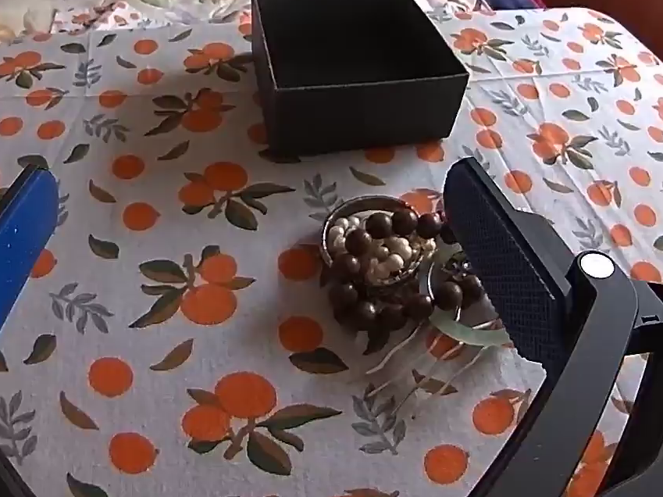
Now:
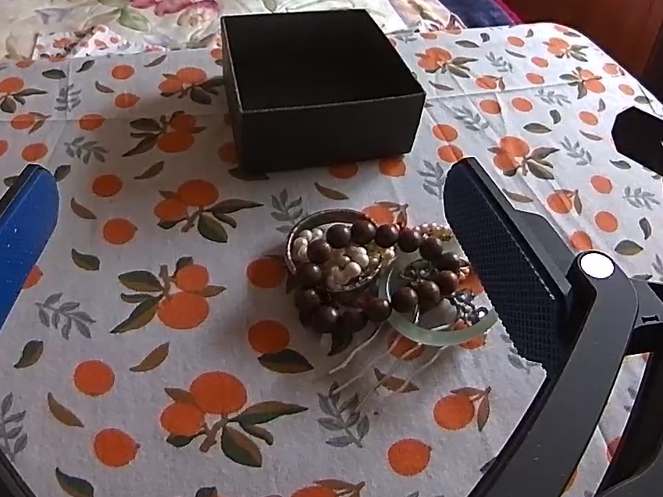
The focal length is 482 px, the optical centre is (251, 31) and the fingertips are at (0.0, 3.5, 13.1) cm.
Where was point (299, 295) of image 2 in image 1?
[334, 289]
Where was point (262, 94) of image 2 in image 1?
[296, 71]
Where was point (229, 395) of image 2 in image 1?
[258, 397]
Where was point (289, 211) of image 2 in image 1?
[323, 197]
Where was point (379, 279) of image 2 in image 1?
[420, 272]
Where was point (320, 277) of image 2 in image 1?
[358, 269]
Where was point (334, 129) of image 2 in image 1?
[371, 109]
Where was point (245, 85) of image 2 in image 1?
[278, 61]
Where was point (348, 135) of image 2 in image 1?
[386, 116]
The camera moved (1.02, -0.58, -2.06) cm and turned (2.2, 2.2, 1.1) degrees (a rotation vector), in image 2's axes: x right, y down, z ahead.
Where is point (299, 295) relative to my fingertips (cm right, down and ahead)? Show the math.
Match in image 1: (334, 289)
Lens distortion: too large to triangulate
Depth ~ 22.1 cm
Right of the camera ~ 2.5 cm
Down from the camera ~ 13.6 cm
Offset = (right, down, depth) - fingertips = (2.5, 13.6, 22.1) - (0.0, 3.5, 13.1) = (2.5, 10.1, 9.0) cm
Between the fingers? no
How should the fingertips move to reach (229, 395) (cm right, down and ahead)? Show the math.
Match in image 1: (258, 397)
Lens distortion: too large to triangulate
Depth ~ 18.4 cm
Right of the camera ~ -1.1 cm
Down from the camera ~ 17.6 cm
Offset = (right, down, depth) - fingertips = (-1.1, 17.6, 18.4) - (0.0, 3.5, 13.1) = (-1.1, 14.1, 5.3) cm
Between the fingers? no
